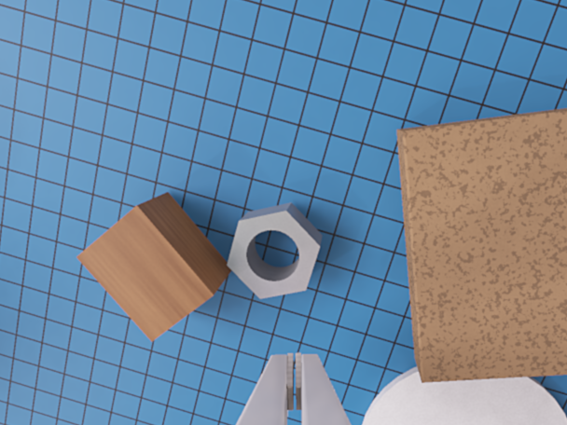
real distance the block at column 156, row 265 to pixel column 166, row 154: 0.048 metres.
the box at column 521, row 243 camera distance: 0.159 metres.
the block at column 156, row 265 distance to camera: 0.170 metres.
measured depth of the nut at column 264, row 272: 0.185 metres.
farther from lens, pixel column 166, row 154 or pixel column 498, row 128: Pixel column 166, row 154.
